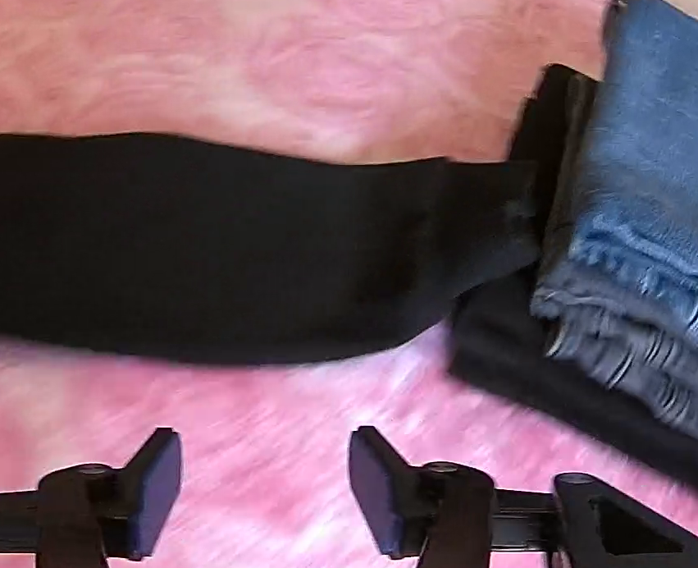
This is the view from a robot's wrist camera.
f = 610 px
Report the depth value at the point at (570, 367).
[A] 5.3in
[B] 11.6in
[B] 11.6in

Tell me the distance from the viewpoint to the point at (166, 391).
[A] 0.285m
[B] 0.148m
[A] 0.285m

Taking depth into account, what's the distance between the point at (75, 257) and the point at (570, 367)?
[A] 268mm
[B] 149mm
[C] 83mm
[A] 268mm

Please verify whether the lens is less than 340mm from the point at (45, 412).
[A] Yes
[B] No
[A] Yes

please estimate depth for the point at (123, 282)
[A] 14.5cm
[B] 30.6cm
[B] 30.6cm

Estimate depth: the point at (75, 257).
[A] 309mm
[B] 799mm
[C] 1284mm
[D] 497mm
[A] 309mm

